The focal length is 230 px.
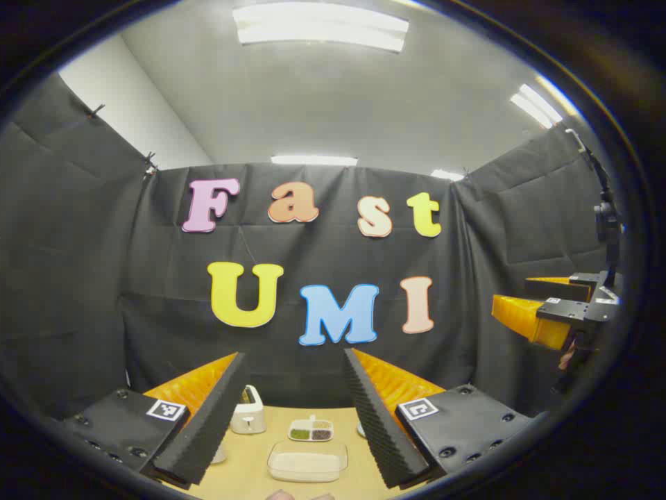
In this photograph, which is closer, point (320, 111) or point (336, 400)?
point (336, 400)

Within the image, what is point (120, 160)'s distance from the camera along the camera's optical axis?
2.430 feet

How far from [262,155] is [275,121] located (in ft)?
2.859

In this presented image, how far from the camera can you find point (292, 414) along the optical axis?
30.50 inches

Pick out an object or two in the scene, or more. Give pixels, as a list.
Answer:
- tabletop (246,462)

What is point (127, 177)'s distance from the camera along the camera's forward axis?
84.4 centimetres

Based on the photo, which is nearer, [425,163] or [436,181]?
[436,181]

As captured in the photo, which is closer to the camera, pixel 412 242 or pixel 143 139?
pixel 412 242

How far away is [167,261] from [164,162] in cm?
196.3

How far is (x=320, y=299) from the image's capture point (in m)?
1.018

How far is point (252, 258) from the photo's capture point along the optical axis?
1.018 m

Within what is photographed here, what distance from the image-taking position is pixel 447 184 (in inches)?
46.75

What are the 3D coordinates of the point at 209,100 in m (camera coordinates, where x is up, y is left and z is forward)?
(2.232, 1.447, 1.883)

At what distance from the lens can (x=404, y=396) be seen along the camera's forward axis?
0.095 metres

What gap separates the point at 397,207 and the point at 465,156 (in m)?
2.791

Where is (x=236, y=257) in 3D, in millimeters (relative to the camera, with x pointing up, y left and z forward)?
(-40, 472, 1010)

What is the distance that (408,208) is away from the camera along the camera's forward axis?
119.5 centimetres

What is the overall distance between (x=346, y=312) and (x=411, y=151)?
307.9 cm
